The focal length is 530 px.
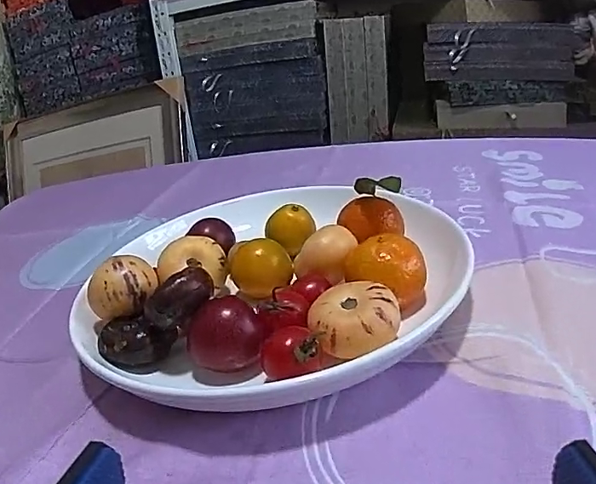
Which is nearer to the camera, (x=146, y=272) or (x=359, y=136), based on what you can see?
(x=146, y=272)

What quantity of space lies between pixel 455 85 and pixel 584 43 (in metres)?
0.42

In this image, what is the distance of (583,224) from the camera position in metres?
0.40

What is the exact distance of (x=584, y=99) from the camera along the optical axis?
123.9cm

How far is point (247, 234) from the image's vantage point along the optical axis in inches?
16.91

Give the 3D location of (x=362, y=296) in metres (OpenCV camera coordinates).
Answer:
(0.032, 0.027, 0.262)

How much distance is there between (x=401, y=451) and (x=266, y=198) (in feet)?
0.89

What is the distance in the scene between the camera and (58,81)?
60.95 inches

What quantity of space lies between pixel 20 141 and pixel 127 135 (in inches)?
15.91

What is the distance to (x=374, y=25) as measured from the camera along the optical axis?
4.236 ft

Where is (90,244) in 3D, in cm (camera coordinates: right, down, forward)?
(-21.8, -0.1, 52.1)

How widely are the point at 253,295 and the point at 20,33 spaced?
166.2 cm

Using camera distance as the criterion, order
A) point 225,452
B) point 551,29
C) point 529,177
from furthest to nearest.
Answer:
point 551,29, point 529,177, point 225,452

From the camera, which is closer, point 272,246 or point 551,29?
point 272,246

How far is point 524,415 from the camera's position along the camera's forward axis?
0.727ft

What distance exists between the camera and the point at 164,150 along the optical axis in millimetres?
1400

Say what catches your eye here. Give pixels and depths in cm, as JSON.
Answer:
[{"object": "red plum", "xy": [226, 334], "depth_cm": 26.1}, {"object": "white plate", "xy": [388, 355], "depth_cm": 22.6}, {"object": "cherry tomato", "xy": [290, 355], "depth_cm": 24.1}, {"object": "dark purple fruit", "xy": [136, 341], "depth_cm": 27.9}, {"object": "striped cream fruit", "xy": [354, 321], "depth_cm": 25.1}]

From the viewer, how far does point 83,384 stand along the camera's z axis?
0.982 ft
